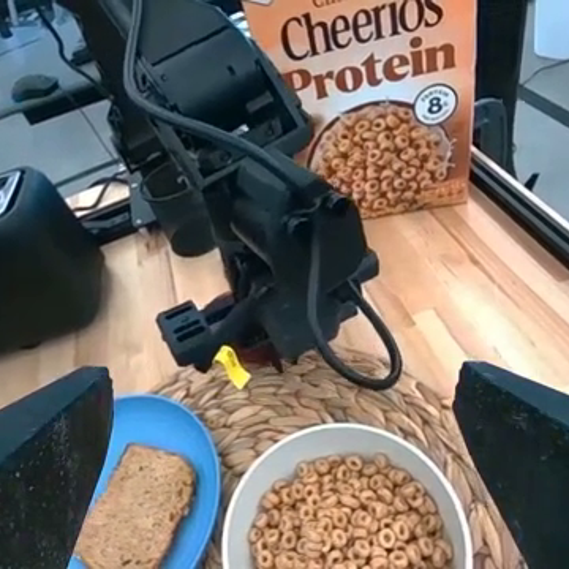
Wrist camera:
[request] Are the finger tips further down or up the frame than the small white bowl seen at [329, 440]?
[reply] up
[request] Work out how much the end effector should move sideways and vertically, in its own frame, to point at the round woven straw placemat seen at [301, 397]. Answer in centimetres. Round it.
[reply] 4 cm to the right, 21 cm down
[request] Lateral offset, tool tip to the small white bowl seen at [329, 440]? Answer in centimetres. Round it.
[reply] 5 cm to the right
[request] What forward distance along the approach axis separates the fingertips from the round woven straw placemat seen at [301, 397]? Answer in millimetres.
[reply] 312 mm
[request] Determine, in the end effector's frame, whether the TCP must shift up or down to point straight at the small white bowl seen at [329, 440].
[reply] down
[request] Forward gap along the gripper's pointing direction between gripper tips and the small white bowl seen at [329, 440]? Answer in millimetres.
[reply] 215 mm
